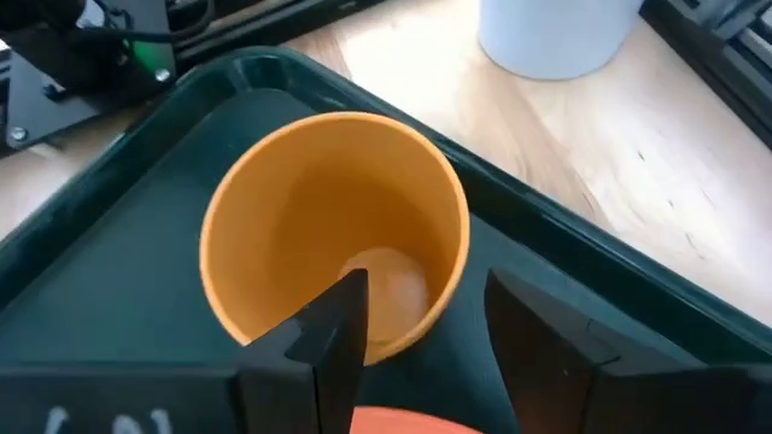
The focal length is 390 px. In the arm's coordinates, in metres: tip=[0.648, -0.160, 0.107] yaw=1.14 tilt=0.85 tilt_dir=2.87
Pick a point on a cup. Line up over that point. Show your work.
Cup: pixel (332, 229)
Spot straight below the gripper: (441, 346)
Error right in the image ≈ -0.043 m
Error up in the image ≈ 0.043 m
Image right, in the arm's axes = (cos(yaw), sin(yaw)) = (cos(1.14), sin(1.14)) = (0.418, 0.909)
Image up, in the arm's axes = (-sin(yaw), cos(yaw)) = (-0.909, 0.418)
Move = error right * image right + error up * image up = -0.043 * (0.418, 0.909) + 0.043 * (-0.909, 0.418) = (-0.057, -0.021) m
Goal = tip + move = (0.648, -0.160) + (-0.057, -0.021) = (0.591, -0.181) m
Distance to move = sqrt((-0.057)^2 + (-0.021)^2) = 0.061 m
Lined up to begin with (within 0.02 m)? 0.061 >= 0.02, so no
